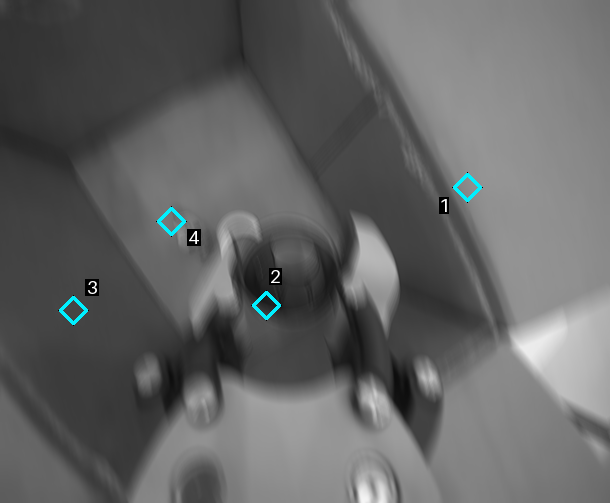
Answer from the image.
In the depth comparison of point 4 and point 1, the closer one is point 1.
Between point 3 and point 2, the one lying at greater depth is point 3.
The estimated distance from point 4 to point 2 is 18.7 centimetres.
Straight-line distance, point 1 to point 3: 24.6 centimetres.
